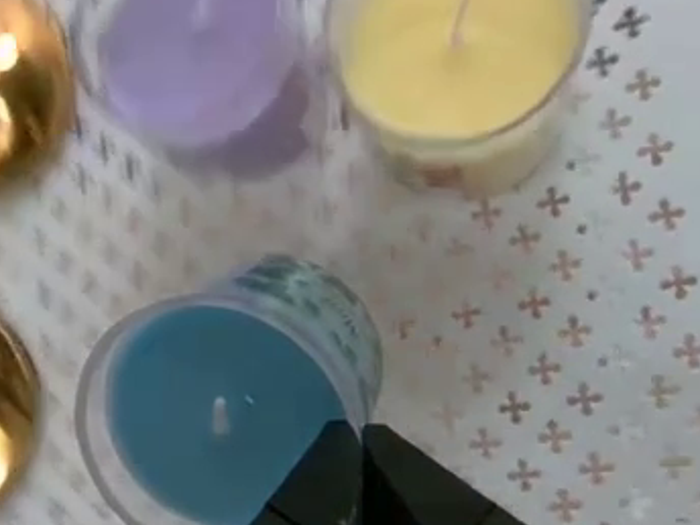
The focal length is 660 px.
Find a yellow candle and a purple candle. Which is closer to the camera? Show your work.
Yellow candle: at (458, 37), depth ~ 12.9 cm
Purple candle: at (200, 47), depth ~ 15.1 cm
Depths: 12.9 < 15.1
Closer to the camera: yellow candle
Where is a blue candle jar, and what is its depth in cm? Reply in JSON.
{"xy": [222, 373], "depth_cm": 10.8}
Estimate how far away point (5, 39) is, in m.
0.195
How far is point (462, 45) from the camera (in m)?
0.128
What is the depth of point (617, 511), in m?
0.150
